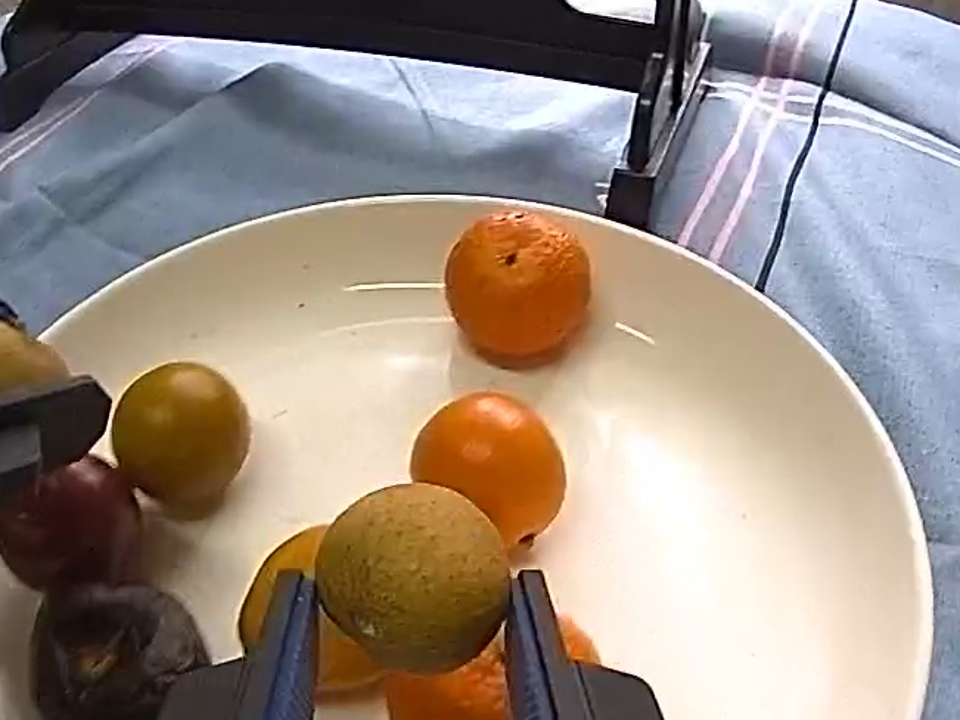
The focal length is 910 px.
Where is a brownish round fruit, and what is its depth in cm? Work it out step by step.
Position in the image: (182, 425)
Endpoints: (125, 389), (236, 474)
Size in pixels = √((236 - 125)² + (474 - 389)²) = 140 px
Physical size ≈ 3.7 cm
Depth = focal length × physical size / size in pixels = 910 × 3.7 / 140 = 24.1 cm
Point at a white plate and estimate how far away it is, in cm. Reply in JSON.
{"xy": [739, 539], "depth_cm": 22.4}
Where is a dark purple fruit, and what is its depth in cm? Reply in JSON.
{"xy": [75, 525], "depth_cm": 20.5}
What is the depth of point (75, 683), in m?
0.185
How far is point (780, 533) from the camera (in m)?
0.219
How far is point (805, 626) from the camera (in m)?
0.197
